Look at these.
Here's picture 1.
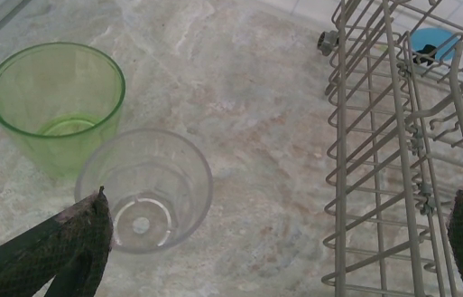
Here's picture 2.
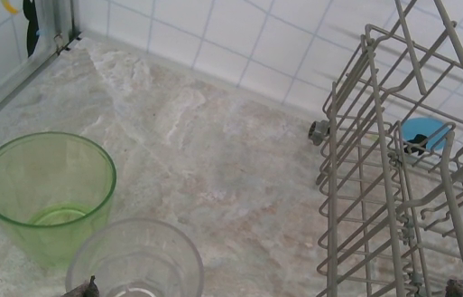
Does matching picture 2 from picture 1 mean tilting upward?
yes

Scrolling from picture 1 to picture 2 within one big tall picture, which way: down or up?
up

